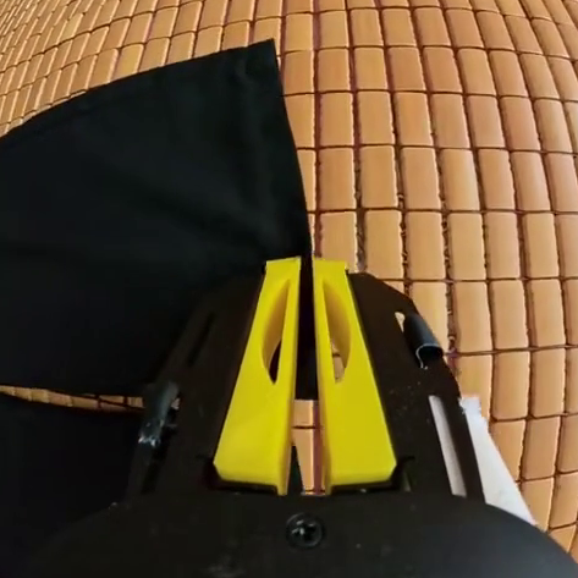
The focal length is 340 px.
the surface at column 248, row 384 depth value ... 0.077 metres
farther object (the surface at column 111, row 392 | the surface at column 403, row 364) ... the surface at column 111, row 392
the surface at column 533, row 37 depth value ... 0.160 metres
the surface at column 411, row 15 z distance from camera ... 0.180 metres
which nearer the surface at column 89, row 47 or the surface at column 287, row 47 ... the surface at column 287, row 47
real distance the surface at column 248, row 384 to the surface at column 287, row 47 ... 0.217 metres
